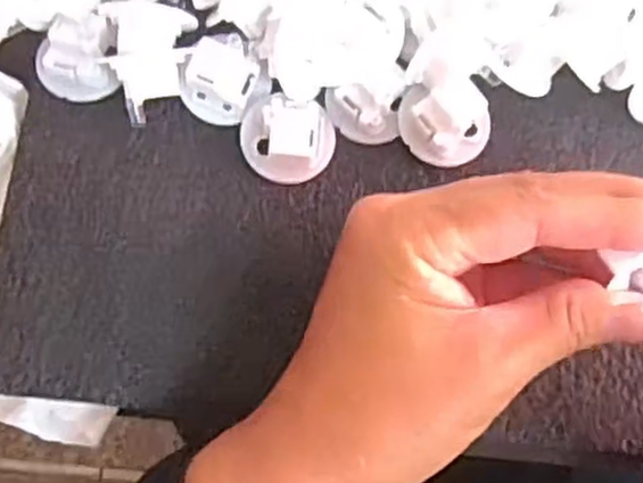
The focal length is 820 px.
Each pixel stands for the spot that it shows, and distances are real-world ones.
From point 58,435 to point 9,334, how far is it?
0.039m

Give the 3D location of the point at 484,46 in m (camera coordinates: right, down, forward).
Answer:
(0.056, -0.067, 0.280)

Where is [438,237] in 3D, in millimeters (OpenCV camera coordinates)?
(31, -1, 219)

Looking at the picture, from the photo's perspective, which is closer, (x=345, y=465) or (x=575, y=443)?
(x=345, y=465)

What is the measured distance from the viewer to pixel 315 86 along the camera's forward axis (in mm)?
291

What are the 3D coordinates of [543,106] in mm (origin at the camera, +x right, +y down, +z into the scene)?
(80, -49, 296)

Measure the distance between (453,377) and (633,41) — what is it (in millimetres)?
141

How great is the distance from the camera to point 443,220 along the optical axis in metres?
0.220

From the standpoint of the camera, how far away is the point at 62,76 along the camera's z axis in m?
0.288

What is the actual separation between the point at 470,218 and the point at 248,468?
0.094 metres

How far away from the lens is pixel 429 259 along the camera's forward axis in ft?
0.724

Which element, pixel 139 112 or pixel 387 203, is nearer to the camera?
pixel 387 203

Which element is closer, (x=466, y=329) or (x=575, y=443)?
(x=466, y=329)

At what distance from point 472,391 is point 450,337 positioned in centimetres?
1.6

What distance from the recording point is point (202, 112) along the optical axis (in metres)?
0.292

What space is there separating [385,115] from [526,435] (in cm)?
12.2

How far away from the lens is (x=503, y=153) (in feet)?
0.973

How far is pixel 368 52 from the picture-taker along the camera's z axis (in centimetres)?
28.8

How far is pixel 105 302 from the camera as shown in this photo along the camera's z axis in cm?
27.5

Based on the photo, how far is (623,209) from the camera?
0.710ft

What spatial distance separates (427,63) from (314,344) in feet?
0.348
